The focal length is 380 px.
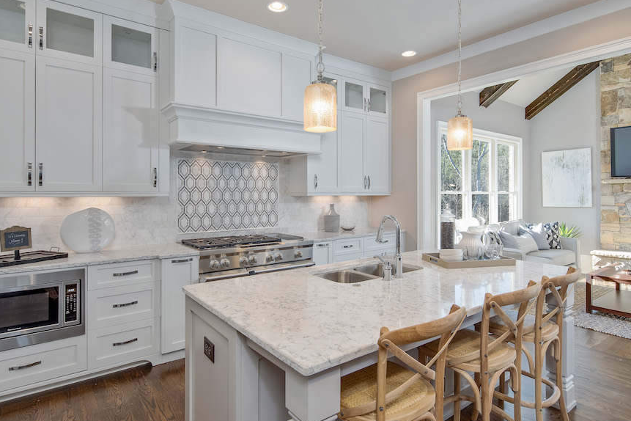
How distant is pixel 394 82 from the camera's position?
4700 mm

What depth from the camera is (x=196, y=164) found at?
3601mm

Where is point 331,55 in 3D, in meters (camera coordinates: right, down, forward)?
(0.18, -1.69, 4.12)

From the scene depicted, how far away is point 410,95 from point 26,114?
3.70 meters

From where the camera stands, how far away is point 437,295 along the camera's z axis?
1790 mm

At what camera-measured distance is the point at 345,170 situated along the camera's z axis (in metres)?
4.35

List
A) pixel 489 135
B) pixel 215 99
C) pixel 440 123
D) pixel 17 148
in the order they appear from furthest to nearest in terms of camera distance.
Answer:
pixel 489 135 > pixel 440 123 > pixel 215 99 > pixel 17 148

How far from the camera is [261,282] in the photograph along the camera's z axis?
204cm

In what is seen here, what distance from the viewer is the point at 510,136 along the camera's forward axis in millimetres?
6776

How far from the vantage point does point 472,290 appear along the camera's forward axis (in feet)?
6.19

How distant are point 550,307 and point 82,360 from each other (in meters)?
3.20

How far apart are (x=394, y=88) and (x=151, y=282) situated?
354 cm

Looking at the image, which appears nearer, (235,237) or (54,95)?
(54,95)

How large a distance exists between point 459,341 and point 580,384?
1424 mm

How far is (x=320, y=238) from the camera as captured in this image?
12.5 ft

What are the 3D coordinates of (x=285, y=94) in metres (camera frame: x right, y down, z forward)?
(-0.28, -1.10, 3.59)

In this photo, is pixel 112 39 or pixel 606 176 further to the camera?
pixel 606 176

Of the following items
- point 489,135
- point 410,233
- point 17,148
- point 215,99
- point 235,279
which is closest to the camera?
point 235,279

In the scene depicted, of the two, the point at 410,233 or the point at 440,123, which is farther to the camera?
the point at 440,123

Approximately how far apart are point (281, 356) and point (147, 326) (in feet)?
7.09

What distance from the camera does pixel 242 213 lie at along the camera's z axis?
391 centimetres

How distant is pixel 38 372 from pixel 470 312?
269cm

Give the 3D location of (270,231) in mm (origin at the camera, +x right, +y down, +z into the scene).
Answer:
(-490, 224, 4110)
